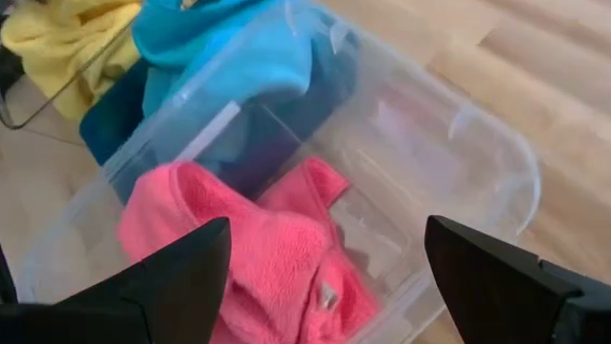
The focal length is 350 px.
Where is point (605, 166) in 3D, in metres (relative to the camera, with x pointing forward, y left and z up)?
(0.274, -0.234, 0.005)

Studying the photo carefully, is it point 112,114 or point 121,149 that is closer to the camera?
point 121,149

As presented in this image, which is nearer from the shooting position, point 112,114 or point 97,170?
point 112,114

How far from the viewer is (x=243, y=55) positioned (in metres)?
0.242

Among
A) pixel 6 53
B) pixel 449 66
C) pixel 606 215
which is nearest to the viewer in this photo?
pixel 606 215

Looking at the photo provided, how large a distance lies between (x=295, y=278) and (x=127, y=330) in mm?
163

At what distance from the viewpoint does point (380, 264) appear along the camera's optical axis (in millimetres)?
297

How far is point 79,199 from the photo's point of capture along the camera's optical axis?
0.225m

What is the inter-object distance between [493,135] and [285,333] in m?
0.157

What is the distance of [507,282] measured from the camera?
0.071 meters

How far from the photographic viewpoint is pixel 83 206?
0.225m

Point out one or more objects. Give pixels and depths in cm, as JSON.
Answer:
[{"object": "pink towel", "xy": [239, 225], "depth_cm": 23.1}]

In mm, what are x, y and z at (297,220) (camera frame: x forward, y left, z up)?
(216, 5, -30)

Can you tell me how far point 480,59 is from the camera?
0.330m

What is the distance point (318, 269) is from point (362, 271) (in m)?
0.093

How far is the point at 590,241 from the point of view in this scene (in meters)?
0.262

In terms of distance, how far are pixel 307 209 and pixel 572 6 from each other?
0.303m

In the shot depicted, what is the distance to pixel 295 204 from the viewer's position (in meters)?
0.315
